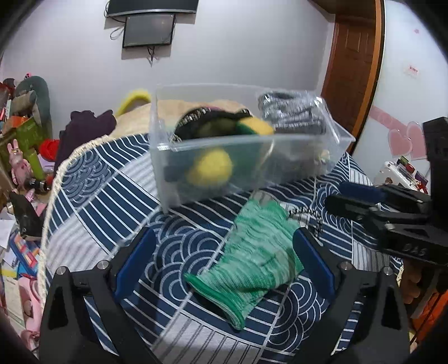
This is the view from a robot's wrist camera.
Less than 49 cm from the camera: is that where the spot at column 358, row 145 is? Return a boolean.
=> false
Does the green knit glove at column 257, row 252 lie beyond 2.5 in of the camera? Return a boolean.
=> true
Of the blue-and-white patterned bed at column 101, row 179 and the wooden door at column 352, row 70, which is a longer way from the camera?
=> the wooden door
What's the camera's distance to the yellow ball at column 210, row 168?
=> 13.9 cm
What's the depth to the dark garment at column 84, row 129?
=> 49.0 cm
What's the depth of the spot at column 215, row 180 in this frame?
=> 15.4 cm
